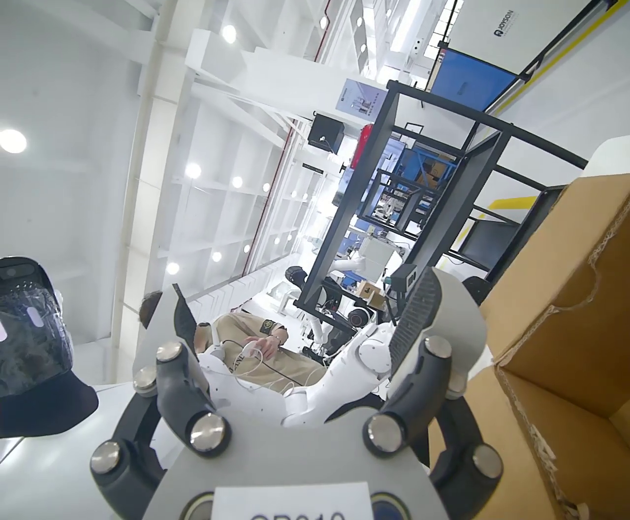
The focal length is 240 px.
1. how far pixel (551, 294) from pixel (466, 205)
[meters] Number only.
0.513
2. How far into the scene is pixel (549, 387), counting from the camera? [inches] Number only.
9.4
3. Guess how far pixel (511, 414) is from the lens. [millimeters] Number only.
200
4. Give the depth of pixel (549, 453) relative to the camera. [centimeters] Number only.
15.9
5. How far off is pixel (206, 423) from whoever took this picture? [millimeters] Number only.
62
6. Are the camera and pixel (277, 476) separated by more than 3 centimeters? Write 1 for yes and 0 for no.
1
